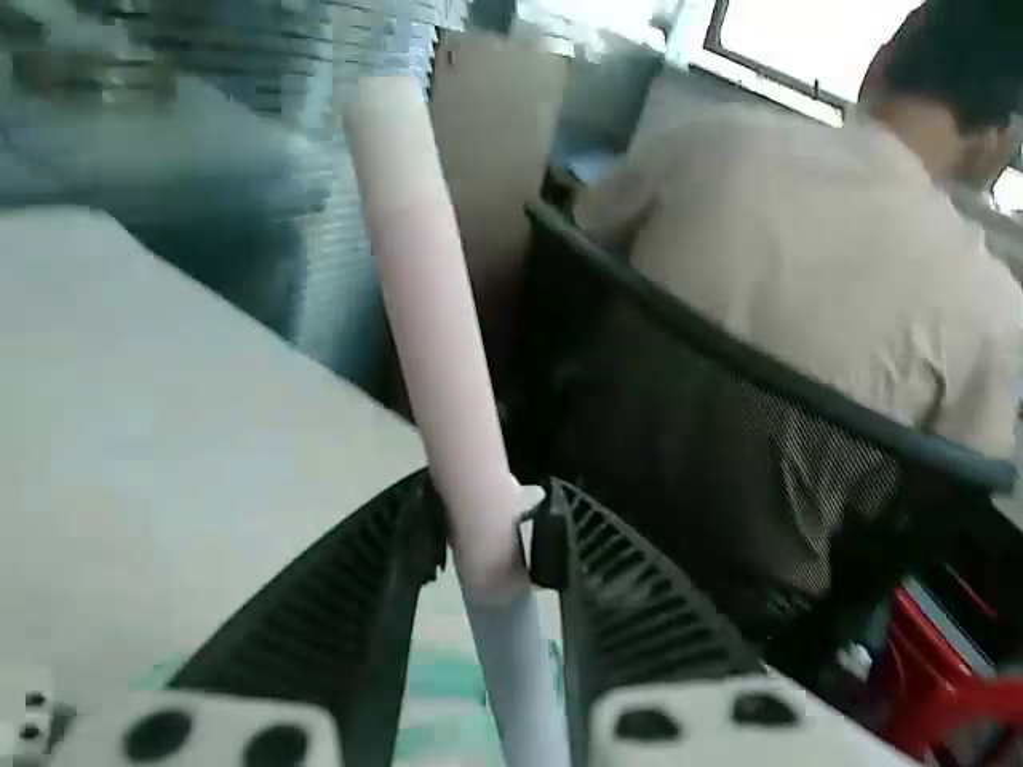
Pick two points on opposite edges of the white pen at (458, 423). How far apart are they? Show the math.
True span ≈ 1.4 cm
Endpoints: (421, 433), (497, 414)
Span in pixels = sqrt((497 - 421)^2 + (433 - 414)^2) = 78 px
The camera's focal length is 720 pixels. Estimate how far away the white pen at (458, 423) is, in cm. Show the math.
Distance = focal length * true span / span in pixels = 720 * 1.4 / 78 = 12.9 cm
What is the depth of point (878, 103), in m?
0.78
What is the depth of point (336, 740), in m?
0.08
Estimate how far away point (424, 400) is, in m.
0.13
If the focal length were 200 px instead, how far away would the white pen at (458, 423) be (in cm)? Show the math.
Distance = focal length * true span / span in pixels = 200 * 1.4 / 78 = 3.6 cm
